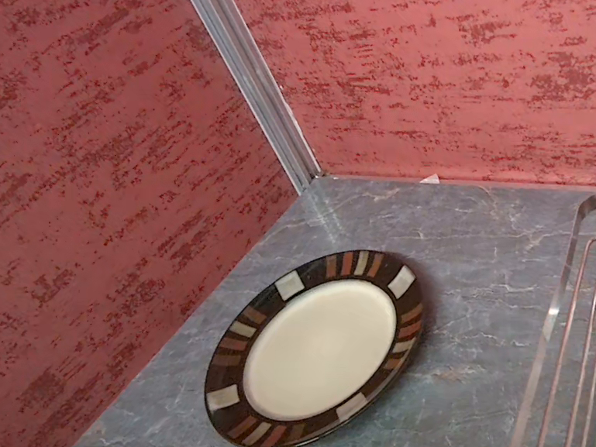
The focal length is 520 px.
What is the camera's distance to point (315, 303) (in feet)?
1.887

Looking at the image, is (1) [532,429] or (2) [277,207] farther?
(2) [277,207]

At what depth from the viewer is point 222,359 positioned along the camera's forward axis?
0.561 meters

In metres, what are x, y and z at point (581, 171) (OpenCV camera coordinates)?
(0.321, -0.060, 0.542)

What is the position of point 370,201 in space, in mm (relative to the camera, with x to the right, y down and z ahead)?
(100, -27, 707)

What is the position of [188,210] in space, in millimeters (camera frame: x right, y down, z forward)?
(-127, -13, 757)

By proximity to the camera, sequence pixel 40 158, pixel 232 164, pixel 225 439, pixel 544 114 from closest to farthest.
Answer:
pixel 225 439 < pixel 544 114 < pixel 40 158 < pixel 232 164

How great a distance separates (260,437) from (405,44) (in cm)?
41.6

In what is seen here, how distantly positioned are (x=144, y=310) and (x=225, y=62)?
320mm

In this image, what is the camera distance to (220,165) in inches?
30.88

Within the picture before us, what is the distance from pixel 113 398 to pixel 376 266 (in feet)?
1.182

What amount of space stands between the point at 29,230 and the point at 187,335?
0.179 m

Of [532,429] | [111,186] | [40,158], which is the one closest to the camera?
[532,429]

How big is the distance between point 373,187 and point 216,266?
0.784ft

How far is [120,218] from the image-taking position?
0.701m

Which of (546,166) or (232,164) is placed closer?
(546,166)

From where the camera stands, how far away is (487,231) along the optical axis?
550 mm

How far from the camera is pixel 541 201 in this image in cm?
54.1

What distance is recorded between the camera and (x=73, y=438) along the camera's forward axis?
679 millimetres

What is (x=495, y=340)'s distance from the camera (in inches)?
17.14

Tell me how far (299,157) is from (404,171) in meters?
0.177

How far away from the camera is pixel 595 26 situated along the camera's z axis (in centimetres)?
43.9

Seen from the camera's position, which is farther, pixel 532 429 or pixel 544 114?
pixel 544 114
